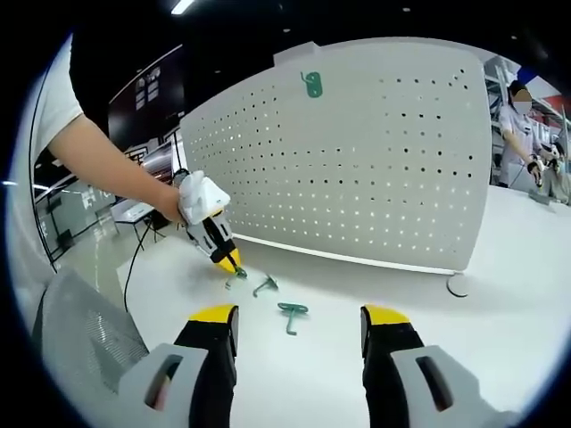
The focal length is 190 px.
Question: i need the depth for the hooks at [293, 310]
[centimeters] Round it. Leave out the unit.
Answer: 25

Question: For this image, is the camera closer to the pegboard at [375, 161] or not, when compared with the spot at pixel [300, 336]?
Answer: no

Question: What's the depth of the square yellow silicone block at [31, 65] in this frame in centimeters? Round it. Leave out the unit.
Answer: no square yellow silicone block in view

